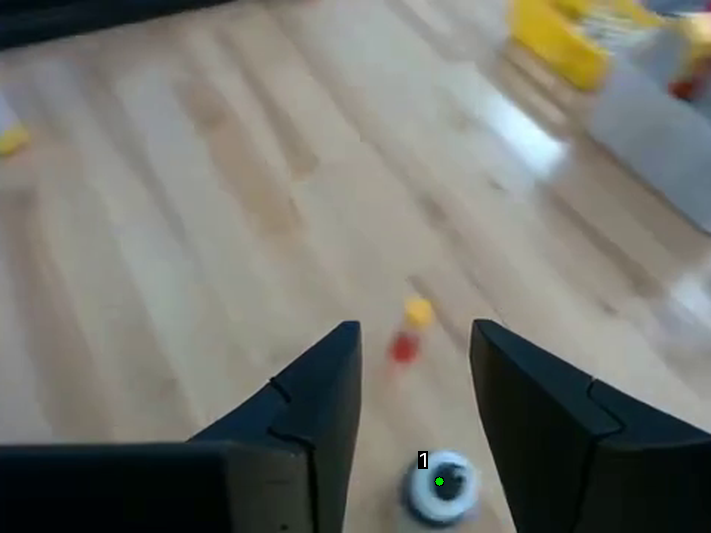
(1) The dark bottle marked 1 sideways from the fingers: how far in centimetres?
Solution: For the fingers to line up with the dark bottle marked 1, the hand should shift 2.0 centimeters right.
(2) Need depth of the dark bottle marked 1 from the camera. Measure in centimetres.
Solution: In camera coordinates, the dark bottle marked 1 has a depth of 25.6 centimeters.
